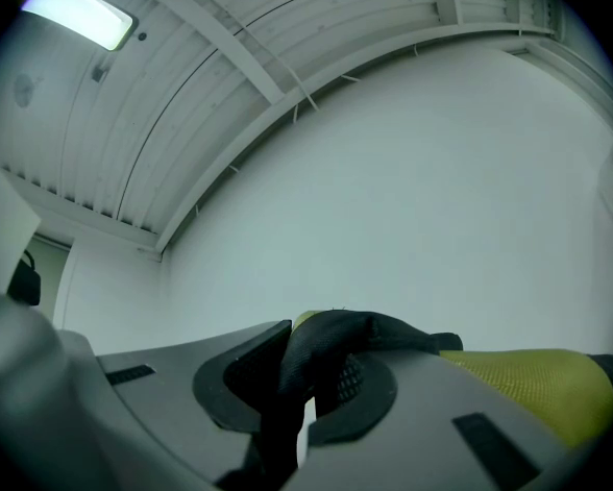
**Determine whether the point at (x=340, y=224) is positioned at a distance of less than 40 centimetres from the camera.
A) No B) Yes**
A)

**Determine whether the point at (x=406, y=200) is positioned at a distance of less than 70 centimetres from the camera.
A) Yes B) No**
A)

**Determine whether the point at (x=279, y=284) is positioned at a distance of less than 99 centimetres from the camera.
A) Yes B) No**
A)

